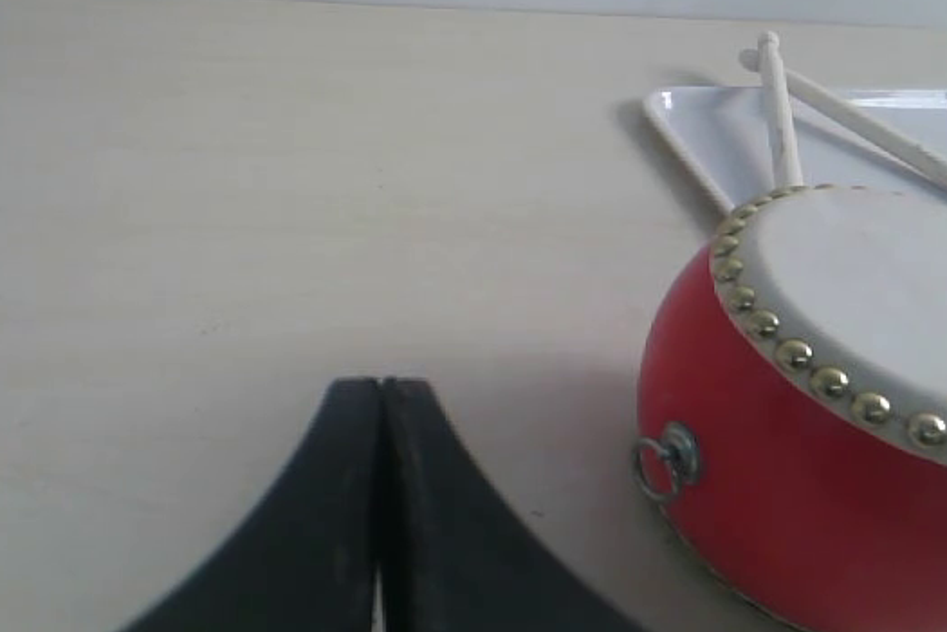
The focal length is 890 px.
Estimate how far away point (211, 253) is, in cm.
41.6
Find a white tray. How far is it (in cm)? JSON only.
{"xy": [713, 125], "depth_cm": 55.9}
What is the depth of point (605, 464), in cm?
33.8
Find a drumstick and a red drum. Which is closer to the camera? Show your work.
Drumstick: pixel (828, 103), depth ≈ 56.2 cm
Red drum: pixel (798, 454), depth ≈ 24.6 cm
Compare the depths: 24.6 < 56.2
Closer to the camera: red drum
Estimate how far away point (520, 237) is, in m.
0.450
